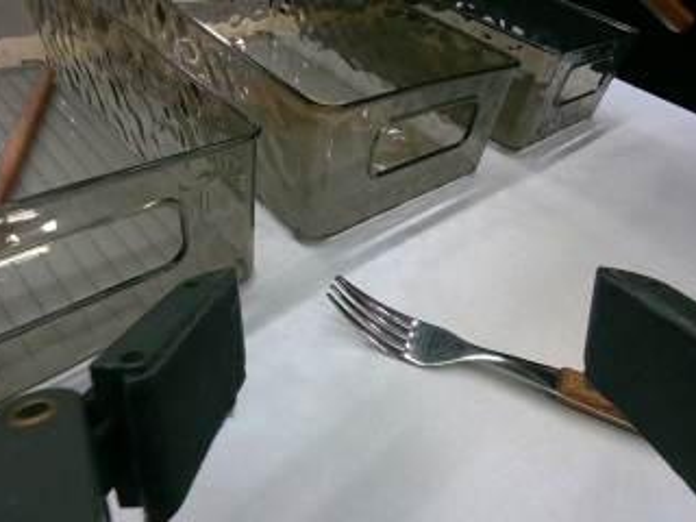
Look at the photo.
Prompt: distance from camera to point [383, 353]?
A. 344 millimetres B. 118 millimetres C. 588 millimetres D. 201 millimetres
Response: D

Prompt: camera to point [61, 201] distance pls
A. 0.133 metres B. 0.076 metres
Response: A

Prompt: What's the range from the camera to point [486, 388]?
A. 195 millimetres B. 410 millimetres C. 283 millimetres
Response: A

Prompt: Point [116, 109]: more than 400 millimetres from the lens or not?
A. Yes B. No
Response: B

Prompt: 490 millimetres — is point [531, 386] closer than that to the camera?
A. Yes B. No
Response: A

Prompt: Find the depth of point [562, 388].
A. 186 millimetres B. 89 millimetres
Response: A

